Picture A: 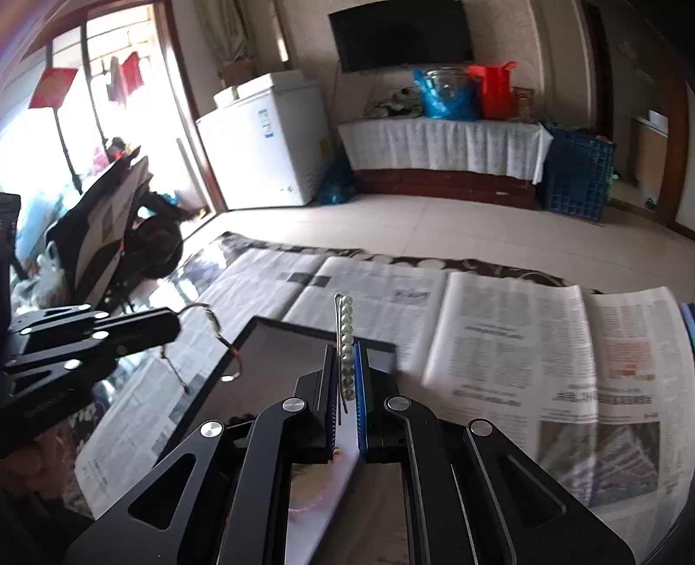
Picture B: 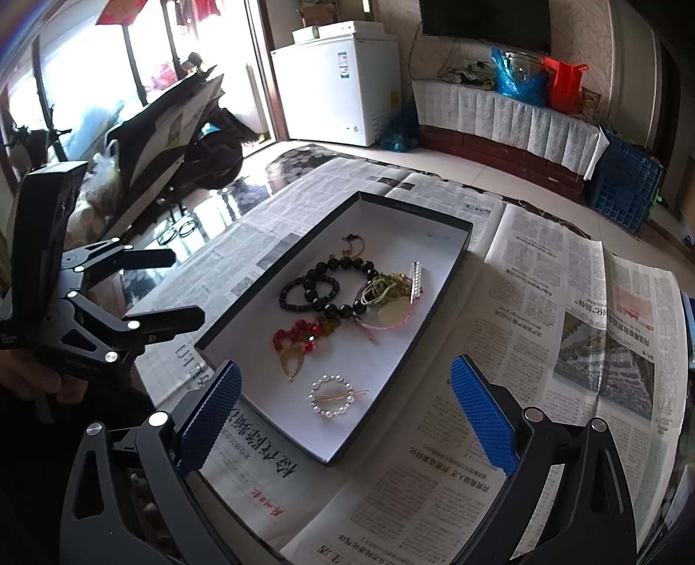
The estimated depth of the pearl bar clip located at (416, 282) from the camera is 286mm.
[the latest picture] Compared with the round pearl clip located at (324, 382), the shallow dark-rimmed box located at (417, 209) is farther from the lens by 97mm.
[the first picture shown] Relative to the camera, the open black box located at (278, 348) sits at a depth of 294mm.
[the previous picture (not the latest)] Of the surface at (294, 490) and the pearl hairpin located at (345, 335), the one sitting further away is the surface at (294, 490).
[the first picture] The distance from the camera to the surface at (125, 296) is 1111mm.
